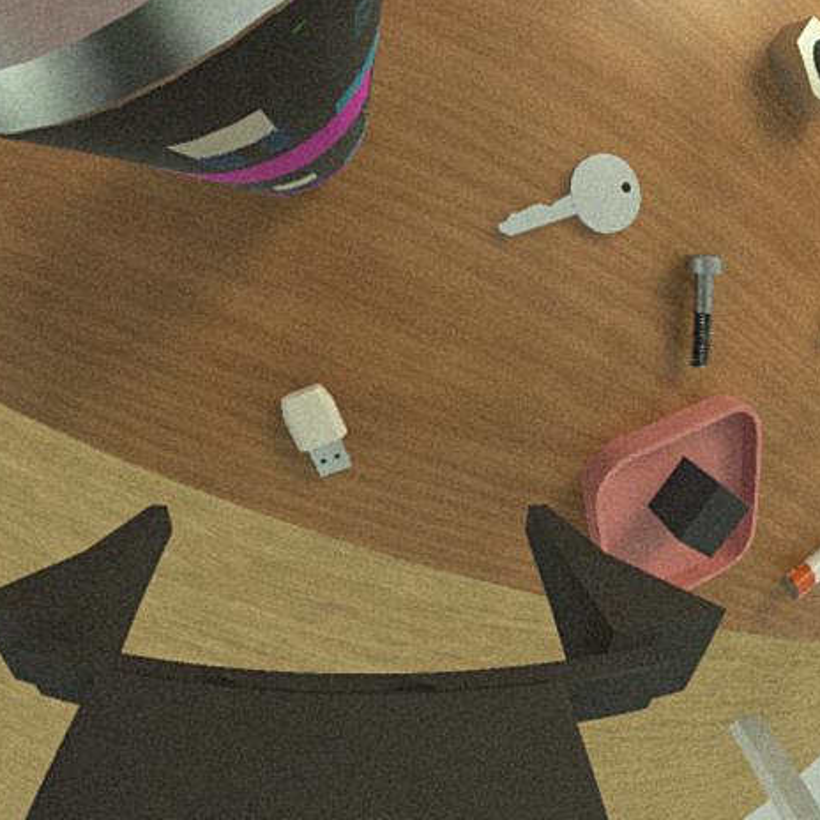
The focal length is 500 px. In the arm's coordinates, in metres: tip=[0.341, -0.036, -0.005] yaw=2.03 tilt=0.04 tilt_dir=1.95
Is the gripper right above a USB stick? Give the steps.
USB stick: pixel (317, 428)
Going straight down, the gripper lands at: (345, 463)
Error right in the picture ≈ -0.009 m
Error up in the picture ≈ 0.015 m
Picture right, in the arm's axes = (cos(yaw), sin(yaw)) = (cos(2.03), sin(2.03)) = (-0.443, 0.896)
Picture up, in the arm's axes = (-sin(yaw), cos(yaw)) = (-0.896, -0.443)
Move = error right × picture right + error up × picture up = -0.009 × (-0.443, 0.896) + 0.015 × (-0.896, -0.443) = (-0.009, -0.015) m
Goal = tip + move = (0.341, -0.036) + (-0.009, -0.015) = (0.332, -0.051) m
Length of the move = √((-0.009)² + (-0.015)²) = 0.017 m
Lined up (within 0.02 m)? 0.017 < 0.02, so yes
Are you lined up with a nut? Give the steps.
Nut: pixel (801, 73)
Going straight down, the gripper lands at: (345, 463)
Error right in the picture ≈ 0.180 m
Error up in the picture ≈ 0.161 m
Picture right, in the arm's axes = (cos(yaw), sin(yaw)) = (cos(2.03), sin(2.03)) = (-0.443, 0.896)
Picture up, in the arm's axes = (-sin(yaw), cos(yaw)) = (-0.896, -0.443)
Move = error right × picture right + error up × picture up = 0.180 × (-0.443, 0.896) + 0.161 × (-0.896, -0.443) = (-0.224, 0.090) m
Goal = tip + move = (0.341, -0.036) + (-0.224, 0.090) = (0.117, 0.054) m
Length of the move = √((-0.224)² + 0.090²) = 0.241 m
Lined up (within 0.02 m)? 0.241 ≥ 0.02, so no
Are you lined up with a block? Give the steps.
Block: pixel (697, 508)
Going straight down, the gripper lands at: (345, 463)
Error right in the picture ≈ 0.136 m
Error up in the picture ≈ -0.017 m
Picture right, in the arm's axes = (cos(yaw), sin(yaw)) = (cos(2.03), sin(2.03)) = (-0.443, 0.896)
Picture up, in the arm's axes = (-sin(yaw), cos(yaw)) = (-0.896, -0.443)
Move = error right × picture right + error up × picture up = 0.136 × (-0.443, 0.896) + (-0.017) × (-0.896, -0.443) = (-0.045, 0.129) m
Goal = tip + move = (0.341, -0.036) + (-0.045, 0.129) = (0.296, 0.093) m
Length of the move = √((-0.045)² + 0.129²) = 0.137 m
Lined up (within 0.02 m)? 0.137 ≥ 0.02, so no
